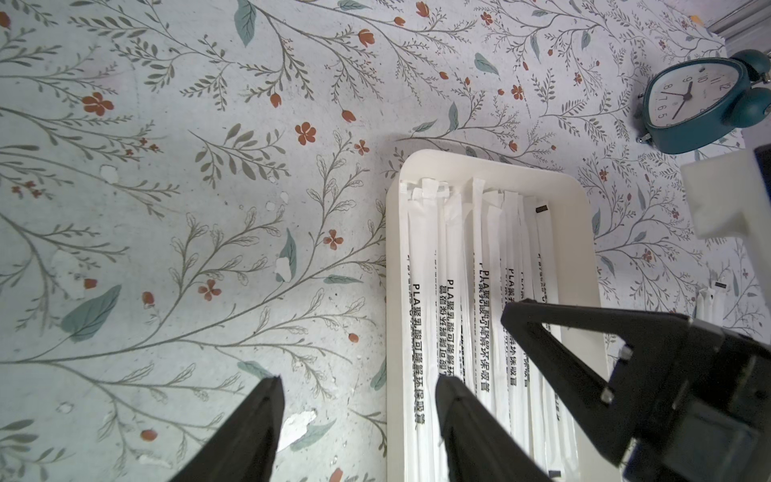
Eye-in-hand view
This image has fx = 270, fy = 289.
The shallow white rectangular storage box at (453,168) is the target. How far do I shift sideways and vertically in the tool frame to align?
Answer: 6.4cm to the right and 4.0cm up.
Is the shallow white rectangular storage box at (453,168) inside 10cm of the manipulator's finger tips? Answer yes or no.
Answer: No.
